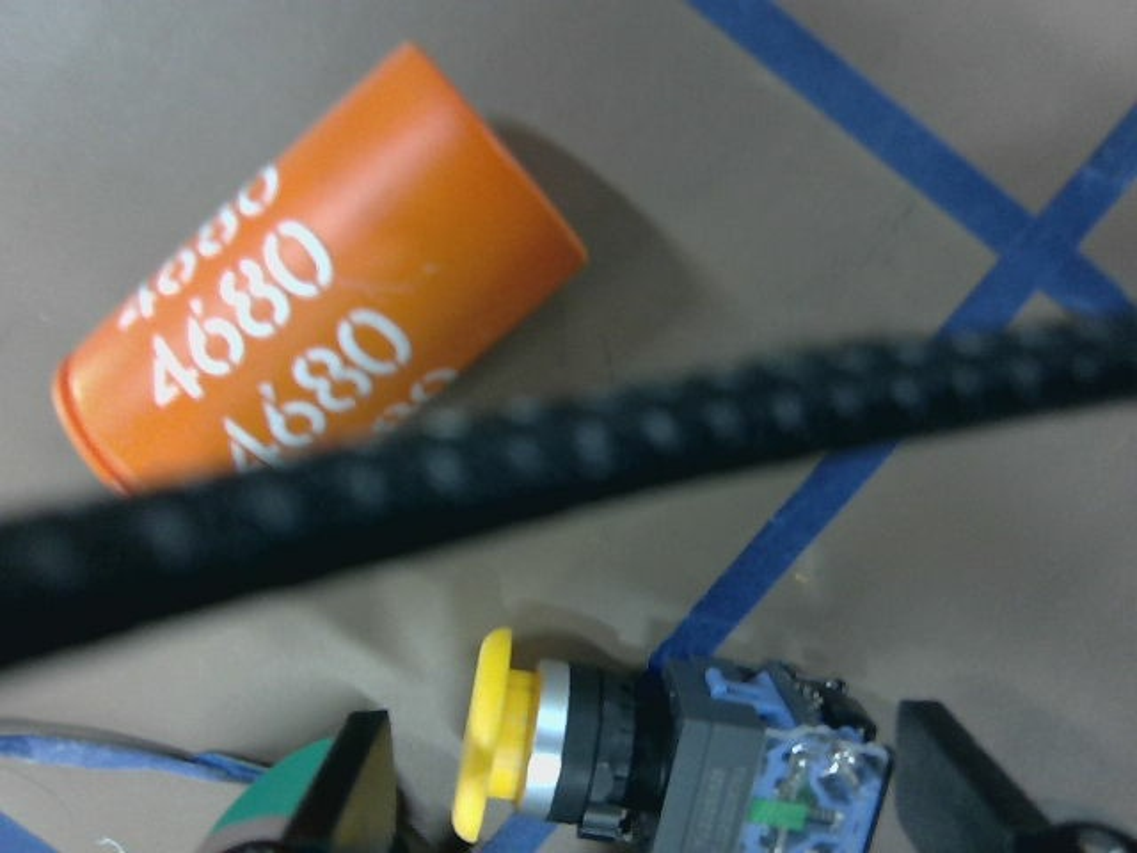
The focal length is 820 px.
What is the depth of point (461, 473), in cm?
17.0
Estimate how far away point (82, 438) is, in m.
0.126
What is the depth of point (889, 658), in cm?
17.6
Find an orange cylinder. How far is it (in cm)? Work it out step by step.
Position in the image: (381, 253)
Edge pixels: (118, 486), (501, 147)
Apparent size = √((501 - 118)² + (486 - 147)²) = 511 px
Physical size ≈ 7.8 cm
Distance = focal length · physical size / apparent size = 820 · 7.8 / 511 = 12.5 cm
